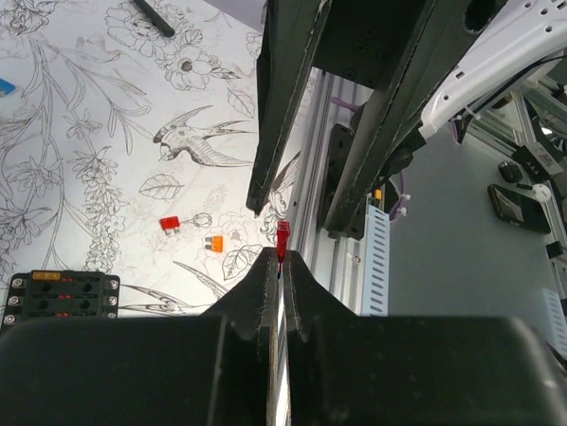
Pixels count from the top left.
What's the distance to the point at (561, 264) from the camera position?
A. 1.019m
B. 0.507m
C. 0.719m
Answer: C. 0.719m
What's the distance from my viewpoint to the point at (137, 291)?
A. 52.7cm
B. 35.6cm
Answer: B. 35.6cm
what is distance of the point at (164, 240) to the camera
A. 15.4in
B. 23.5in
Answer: A. 15.4in
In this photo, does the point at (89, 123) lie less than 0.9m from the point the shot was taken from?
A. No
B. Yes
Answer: B. Yes
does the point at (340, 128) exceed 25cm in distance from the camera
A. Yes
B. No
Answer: A. Yes
